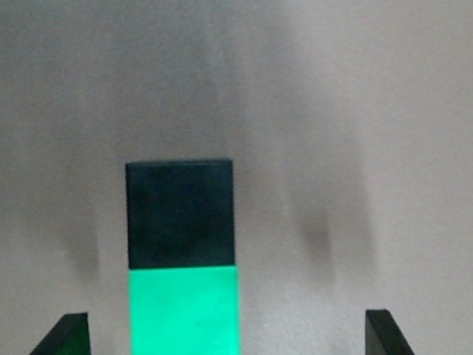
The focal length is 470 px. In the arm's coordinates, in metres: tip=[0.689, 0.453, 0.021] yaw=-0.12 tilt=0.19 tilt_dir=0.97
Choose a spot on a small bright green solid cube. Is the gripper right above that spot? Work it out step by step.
Small bright green solid cube: pixel (185, 329)
Going straight down, the gripper lands at: (228, 319)
Offset right in the picture: about -0.014 m
Offset up in the picture: about 0.003 m
Picture right, in the arm's axes = (cos(yaw), sin(yaw)) = (cos(-0.12), sin(-0.12)) = (0.993, -0.120)
Picture up, in the arm's axes = (-sin(yaw), cos(yaw)) = (0.120, 0.993)
Move = offset right * picture right + offset up * picture up = -0.014 * (0.993, -0.120) + 0.003 * (0.120, 0.993) = (-0.014, 0.005) m
New position = tip + move = (0.689, 0.453) + (-0.014, 0.005) = (0.675, 0.458) m
Length of the move = sqrt((-0.014)^2 + 0.005^2) = 0.015 m
Lined up (within 0.02 m)? 0.015 < 0.02, so yes
